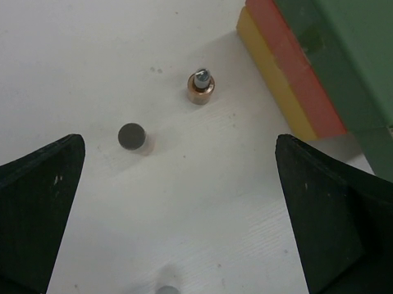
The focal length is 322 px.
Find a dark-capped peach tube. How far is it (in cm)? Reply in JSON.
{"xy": [133, 137], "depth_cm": 34.7}
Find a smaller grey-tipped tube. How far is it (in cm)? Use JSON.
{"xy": [201, 85], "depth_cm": 39.4}
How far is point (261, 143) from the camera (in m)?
0.462
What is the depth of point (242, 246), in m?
0.434
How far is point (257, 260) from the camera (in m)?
0.431
